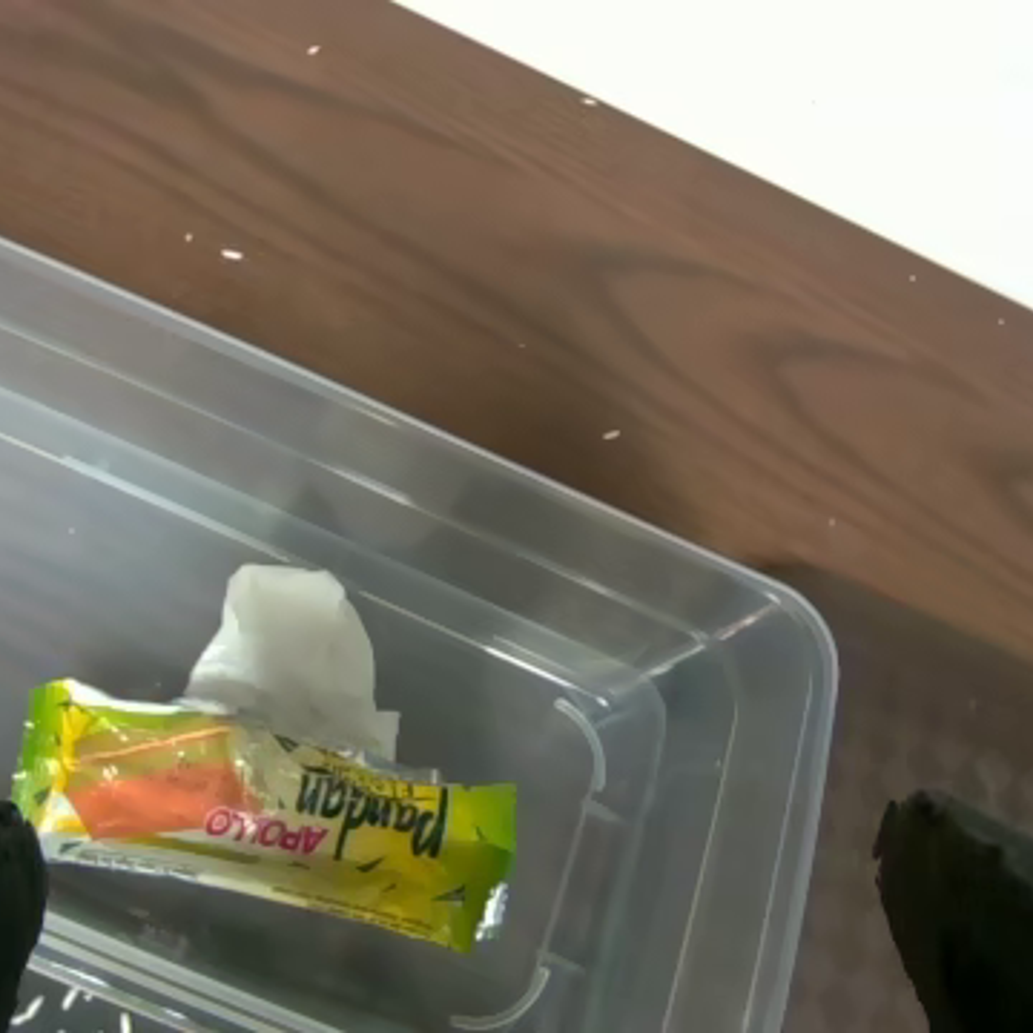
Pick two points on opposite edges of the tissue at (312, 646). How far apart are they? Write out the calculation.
Real size ~ 4.6 cm
Opposite edges: (285, 732), (335, 577)
Size in the image = sqrt((335 - 285)**2 + (732 - 577)**2) = 163 px
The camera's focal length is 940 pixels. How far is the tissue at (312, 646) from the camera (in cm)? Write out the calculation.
Depth = focal length * real size / size in the image = 940 * 4.6 / 163 = 26.5 cm
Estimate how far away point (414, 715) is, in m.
0.301
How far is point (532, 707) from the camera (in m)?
0.310
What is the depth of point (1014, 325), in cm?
44.3
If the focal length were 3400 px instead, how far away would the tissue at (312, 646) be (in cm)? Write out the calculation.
Depth = focal length * real size / size in the image = 3400 * 4.6 / 163 = 96.0 cm
